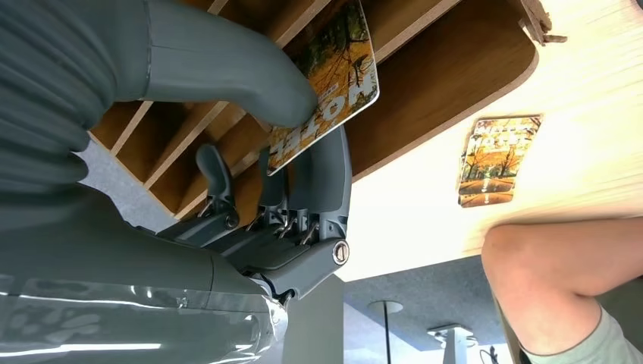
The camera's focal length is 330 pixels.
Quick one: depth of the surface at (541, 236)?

311 millimetres

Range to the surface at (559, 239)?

305 millimetres

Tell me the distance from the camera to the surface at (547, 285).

298 millimetres

